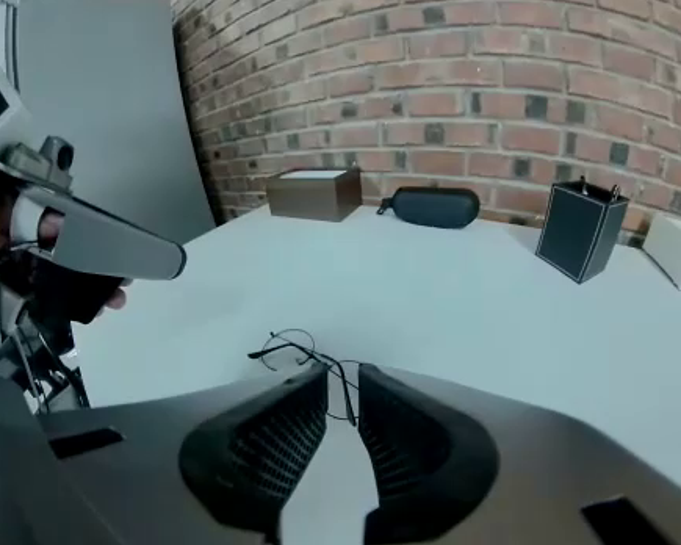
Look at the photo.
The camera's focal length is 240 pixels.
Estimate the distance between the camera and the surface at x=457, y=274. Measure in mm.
312mm, roughly.

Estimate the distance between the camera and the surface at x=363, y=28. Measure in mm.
334mm, roughly.

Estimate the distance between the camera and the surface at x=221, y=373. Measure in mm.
229mm, roughly.

